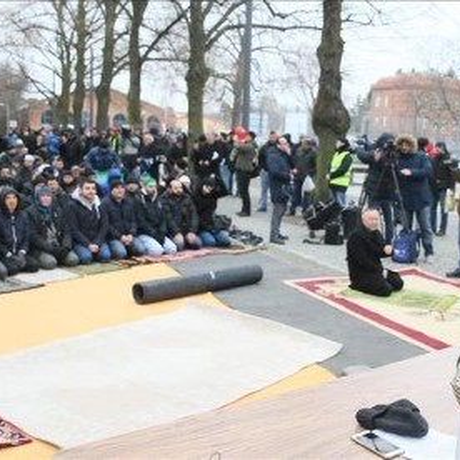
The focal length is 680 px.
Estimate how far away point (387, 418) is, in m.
3.35
